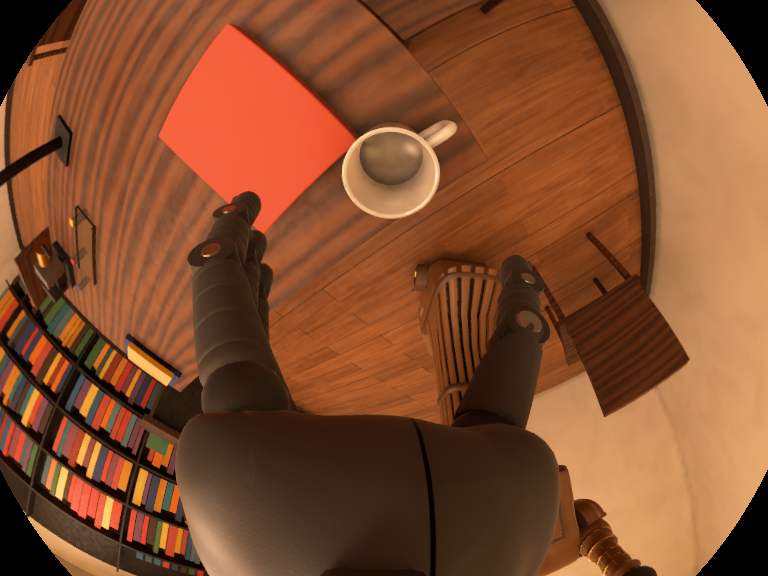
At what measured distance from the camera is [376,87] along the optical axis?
0.763 feet

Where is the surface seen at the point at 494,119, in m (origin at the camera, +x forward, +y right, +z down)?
(0.809, 0.445, -0.679)

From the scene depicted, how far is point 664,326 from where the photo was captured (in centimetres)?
55.6

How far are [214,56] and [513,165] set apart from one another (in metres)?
1.11

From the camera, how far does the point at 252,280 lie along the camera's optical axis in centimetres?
9.9

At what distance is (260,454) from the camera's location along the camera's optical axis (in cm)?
2.7

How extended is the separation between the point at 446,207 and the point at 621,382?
1.04 meters

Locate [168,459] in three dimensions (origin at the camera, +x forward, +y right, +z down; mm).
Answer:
(2244, -3256, 2591)

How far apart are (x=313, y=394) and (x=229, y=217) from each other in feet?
8.64

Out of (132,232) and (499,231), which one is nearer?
(132,232)

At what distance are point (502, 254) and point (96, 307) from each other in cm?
190.6

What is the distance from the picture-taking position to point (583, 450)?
1.64 metres

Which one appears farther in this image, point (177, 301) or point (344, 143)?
point (177, 301)

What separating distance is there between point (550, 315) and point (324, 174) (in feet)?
5.38

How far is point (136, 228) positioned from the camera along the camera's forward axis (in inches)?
13.57

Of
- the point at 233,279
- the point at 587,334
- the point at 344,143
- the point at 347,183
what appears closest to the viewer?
the point at 233,279

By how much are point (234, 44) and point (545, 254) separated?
1509mm

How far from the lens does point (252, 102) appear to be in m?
0.21

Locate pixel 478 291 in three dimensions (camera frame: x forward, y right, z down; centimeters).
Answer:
(101.1, 39.1, 1.4)

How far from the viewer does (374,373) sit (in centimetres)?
203.0

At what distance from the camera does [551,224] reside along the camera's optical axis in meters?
1.10

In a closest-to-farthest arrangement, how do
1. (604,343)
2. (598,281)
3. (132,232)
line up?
(132,232)
(604,343)
(598,281)

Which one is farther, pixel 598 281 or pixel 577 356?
pixel 598 281
